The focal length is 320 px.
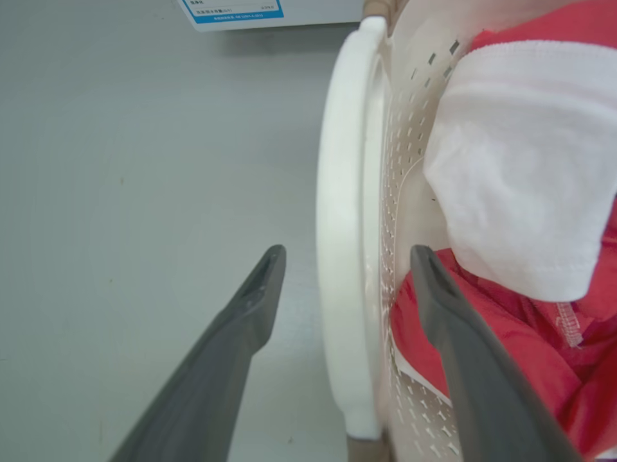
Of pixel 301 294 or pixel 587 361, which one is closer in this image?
pixel 587 361

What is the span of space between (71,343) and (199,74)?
0.903ft

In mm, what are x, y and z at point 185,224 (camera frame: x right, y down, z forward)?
(-108, -5, 295)

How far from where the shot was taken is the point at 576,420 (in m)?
0.11

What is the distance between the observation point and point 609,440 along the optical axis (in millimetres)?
100

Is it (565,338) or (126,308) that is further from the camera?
(126,308)

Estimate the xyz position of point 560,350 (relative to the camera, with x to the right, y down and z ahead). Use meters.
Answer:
(0.117, 0.055, 0.129)

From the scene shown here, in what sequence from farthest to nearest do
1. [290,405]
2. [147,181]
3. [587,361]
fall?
[147,181] > [290,405] > [587,361]

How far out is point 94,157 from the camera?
1.079ft

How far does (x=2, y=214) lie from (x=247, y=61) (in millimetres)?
282

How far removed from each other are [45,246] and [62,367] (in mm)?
113

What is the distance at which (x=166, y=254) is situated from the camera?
0.955ft

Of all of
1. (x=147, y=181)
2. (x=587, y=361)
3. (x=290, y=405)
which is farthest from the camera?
(x=147, y=181)

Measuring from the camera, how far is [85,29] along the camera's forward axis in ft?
1.22

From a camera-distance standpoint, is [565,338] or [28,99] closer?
[565,338]

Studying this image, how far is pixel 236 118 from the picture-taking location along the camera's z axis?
12.39 inches

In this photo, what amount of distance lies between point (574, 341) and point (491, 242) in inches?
2.67

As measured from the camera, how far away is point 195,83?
332mm

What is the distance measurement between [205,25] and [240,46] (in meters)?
0.05

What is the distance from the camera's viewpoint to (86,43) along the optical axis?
0.37m

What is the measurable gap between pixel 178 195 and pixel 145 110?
10.1cm

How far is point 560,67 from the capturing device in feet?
0.29

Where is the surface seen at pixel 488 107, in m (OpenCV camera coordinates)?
(0.064, -0.045, 0.108)
